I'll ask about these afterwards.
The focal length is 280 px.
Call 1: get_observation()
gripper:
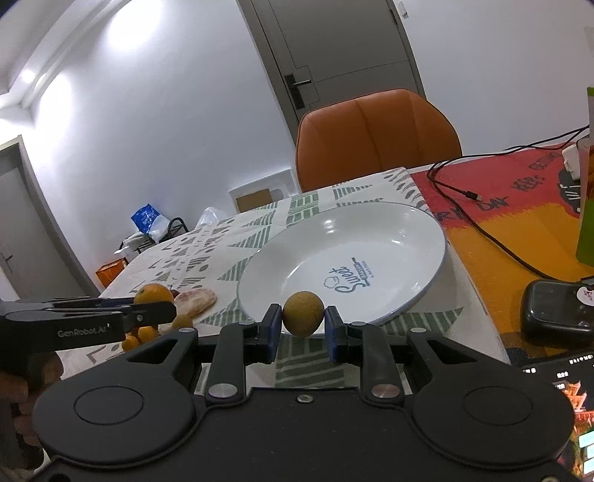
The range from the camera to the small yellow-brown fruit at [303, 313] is 13 cm.
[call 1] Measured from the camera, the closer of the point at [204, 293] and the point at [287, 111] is the point at [204, 293].
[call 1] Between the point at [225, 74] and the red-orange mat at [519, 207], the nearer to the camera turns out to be the red-orange mat at [519, 207].
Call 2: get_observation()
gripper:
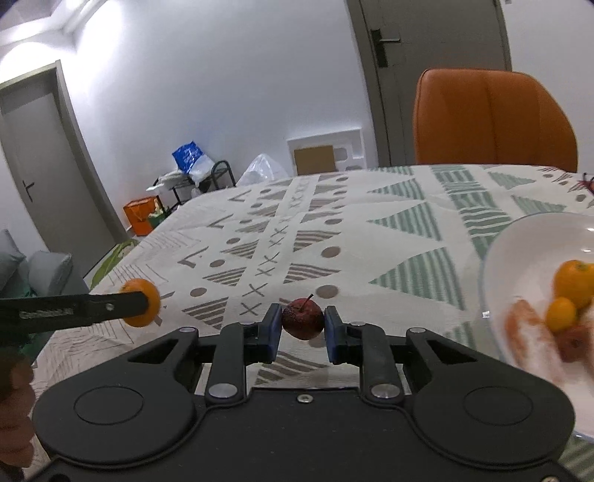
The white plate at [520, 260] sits 17 cm from the camera.
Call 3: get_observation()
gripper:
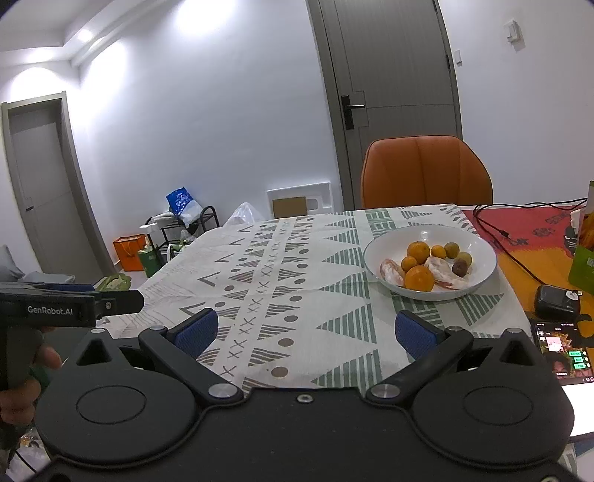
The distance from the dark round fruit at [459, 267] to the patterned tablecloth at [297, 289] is 25 cm.
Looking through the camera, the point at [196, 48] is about 156 cm away.
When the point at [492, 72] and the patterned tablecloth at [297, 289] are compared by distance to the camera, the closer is the patterned tablecloth at [297, 289].
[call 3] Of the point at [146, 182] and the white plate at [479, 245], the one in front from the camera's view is the white plate at [479, 245].
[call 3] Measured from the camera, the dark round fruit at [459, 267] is 36 cm away.
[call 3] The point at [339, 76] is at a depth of 156 cm.
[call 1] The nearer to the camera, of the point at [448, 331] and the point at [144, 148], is the point at [448, 331].
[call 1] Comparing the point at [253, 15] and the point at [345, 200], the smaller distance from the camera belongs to the point at [345, 200].
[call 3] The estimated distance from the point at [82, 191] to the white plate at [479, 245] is 300 cm.
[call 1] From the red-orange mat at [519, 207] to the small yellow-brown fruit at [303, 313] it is 33 cm.
